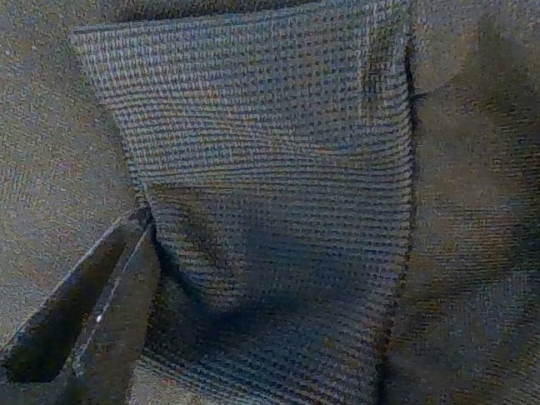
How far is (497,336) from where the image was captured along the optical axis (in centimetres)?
11.0

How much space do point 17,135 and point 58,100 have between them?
0.01 meters

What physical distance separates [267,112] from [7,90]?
66 mm

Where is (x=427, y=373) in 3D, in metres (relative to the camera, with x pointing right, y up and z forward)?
(0.035, -0.038, 0.116)

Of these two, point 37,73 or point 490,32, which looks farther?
point 37,73

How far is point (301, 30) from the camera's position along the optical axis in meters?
0.09

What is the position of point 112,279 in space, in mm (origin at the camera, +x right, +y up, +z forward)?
(-27, -13, 93)

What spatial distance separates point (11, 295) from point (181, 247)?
0.06 metres

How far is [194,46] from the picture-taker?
0.10 m

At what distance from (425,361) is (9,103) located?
0.11 meters

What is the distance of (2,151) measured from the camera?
0.408 feet

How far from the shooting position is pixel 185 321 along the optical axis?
0.379ft

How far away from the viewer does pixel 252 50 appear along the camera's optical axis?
0.320 feet

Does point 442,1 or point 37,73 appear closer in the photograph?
point 442,1

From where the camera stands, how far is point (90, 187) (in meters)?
0.12

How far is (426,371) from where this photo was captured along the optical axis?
0.380 feet

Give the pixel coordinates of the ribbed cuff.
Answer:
(274, 188)
